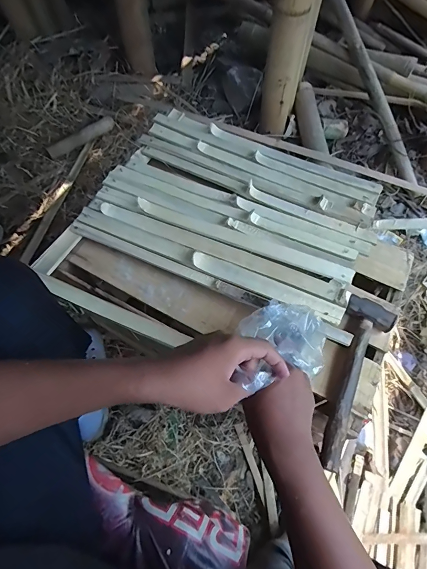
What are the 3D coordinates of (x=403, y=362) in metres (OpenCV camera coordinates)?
(0.512, 0.210, 0.916)

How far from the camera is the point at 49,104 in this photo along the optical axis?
1.140 metres

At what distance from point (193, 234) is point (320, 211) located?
0.252m

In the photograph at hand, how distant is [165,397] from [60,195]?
92.4 centimetres

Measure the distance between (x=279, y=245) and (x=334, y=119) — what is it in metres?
0.820

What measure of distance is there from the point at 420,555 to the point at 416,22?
1768 mm

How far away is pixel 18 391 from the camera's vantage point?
0.993ft

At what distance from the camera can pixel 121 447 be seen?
747 millimetres

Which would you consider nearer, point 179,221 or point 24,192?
point 179,221

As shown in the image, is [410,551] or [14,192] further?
[14,192]

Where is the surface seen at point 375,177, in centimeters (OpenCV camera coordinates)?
(51.4, -34.0, 107.5)

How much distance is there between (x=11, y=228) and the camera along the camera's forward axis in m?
0.992

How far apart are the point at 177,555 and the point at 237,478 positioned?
291 millimetres

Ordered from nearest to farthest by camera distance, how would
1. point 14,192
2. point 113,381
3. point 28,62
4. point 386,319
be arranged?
point 113,381 → point 386,319 → point 14,192 → point 28,62

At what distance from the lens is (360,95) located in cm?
123.4

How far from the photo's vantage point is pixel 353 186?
0.677 m

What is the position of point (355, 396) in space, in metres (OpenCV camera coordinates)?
(0.216, 0.170, 0.514)

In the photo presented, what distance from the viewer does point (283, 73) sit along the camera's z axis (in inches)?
38.31

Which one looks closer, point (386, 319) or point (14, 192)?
point (386, 319)

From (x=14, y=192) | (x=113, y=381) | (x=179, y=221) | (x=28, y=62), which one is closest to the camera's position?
(x=113, y=381)

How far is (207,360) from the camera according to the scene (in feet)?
1.094

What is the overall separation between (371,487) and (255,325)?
1.761 feet

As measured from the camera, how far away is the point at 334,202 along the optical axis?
662 millimetres
